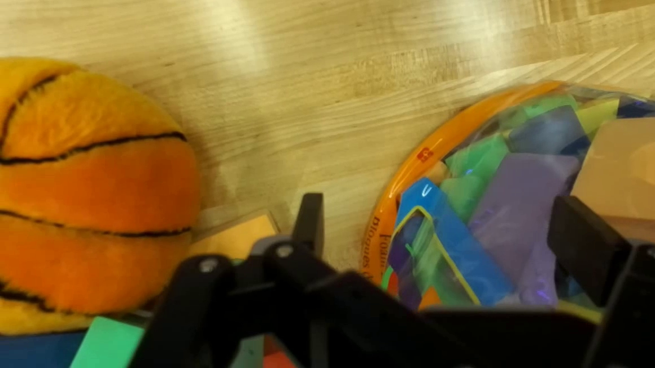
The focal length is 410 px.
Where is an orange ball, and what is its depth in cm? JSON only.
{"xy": [96, 187], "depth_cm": 17.7}
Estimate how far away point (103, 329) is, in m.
0.196
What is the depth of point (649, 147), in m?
0.186
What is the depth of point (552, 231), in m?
0.158
